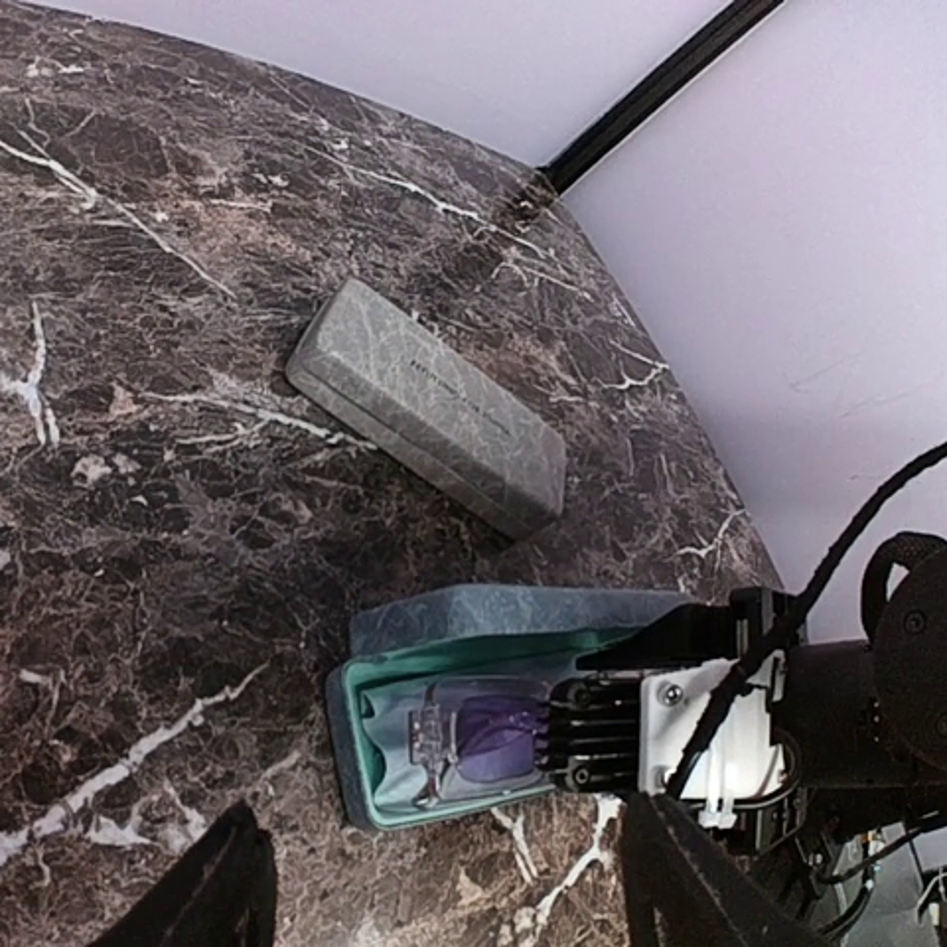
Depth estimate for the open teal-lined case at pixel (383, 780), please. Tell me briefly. Roughly 23.5 cm.
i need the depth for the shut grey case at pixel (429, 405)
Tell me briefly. About 32.6 cm.
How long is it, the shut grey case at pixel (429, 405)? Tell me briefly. Maybe 16.1 cm.
